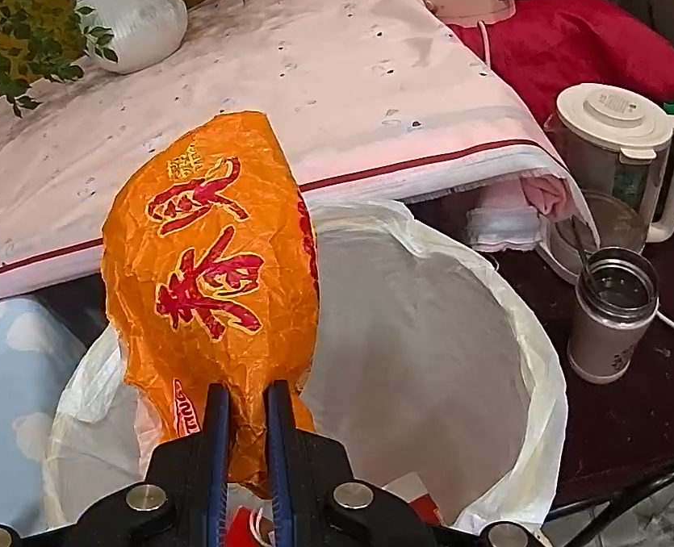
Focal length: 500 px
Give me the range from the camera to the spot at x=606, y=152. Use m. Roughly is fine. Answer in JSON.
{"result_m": 0.46}

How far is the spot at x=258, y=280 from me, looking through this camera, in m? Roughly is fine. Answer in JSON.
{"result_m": 0.13}

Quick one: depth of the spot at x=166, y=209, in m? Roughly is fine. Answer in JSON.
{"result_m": 0.15}

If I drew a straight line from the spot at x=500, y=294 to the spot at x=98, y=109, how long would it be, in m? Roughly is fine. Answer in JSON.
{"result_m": 0.54}

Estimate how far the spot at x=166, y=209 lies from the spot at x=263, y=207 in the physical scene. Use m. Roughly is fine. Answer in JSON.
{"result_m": 0.03}

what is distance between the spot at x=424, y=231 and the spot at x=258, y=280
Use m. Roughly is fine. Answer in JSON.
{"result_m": 0.16}

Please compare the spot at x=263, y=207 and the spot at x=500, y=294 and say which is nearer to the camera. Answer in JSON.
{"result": "spot at x=263, y=207"}

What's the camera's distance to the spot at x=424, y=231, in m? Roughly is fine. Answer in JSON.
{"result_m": 0.27}

